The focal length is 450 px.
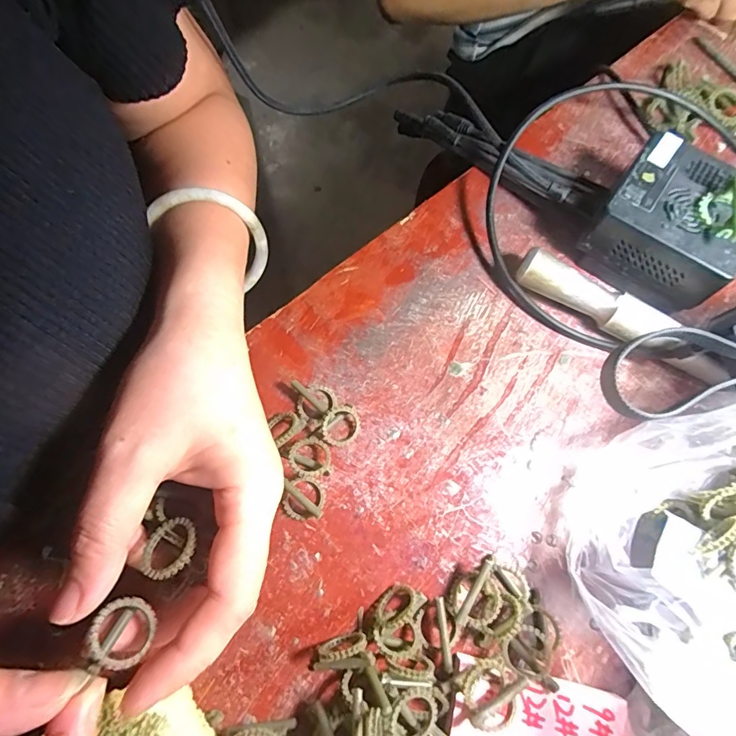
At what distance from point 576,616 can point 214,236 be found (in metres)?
0.261

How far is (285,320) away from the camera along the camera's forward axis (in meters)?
0.276

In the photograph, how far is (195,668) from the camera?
155 mm

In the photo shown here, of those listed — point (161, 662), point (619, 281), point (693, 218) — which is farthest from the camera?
point (619, 281)

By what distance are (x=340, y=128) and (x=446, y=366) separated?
1.290 m

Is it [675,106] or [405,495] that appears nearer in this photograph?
[405,495]

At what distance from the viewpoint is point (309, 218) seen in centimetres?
127.9

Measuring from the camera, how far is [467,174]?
317 millimetres

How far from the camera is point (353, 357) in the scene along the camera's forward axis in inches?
10.58

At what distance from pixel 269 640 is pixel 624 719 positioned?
0.165 metres

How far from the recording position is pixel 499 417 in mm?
259

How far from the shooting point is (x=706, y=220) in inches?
9.80

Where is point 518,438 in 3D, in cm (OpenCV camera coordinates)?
(8.5, 4.0, 25.6)

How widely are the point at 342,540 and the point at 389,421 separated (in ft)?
0.221

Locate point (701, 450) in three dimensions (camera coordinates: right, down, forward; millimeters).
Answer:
(156, 38, 213)

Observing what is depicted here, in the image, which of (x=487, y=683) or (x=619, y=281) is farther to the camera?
(x=619, y=281)

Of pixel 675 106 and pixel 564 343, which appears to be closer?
pixel 564 343

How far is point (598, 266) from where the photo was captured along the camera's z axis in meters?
0.285

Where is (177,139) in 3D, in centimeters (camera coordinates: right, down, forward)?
(-10.8, -13.0, 25.7)

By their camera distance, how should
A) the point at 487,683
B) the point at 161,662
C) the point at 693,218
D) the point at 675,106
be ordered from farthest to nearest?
the point at 675,106 → the point at 693,218 → the point at 487,683 → the point at 161,662

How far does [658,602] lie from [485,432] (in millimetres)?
106

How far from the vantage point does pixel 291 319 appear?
0.276m

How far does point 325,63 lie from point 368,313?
1513 millimetres
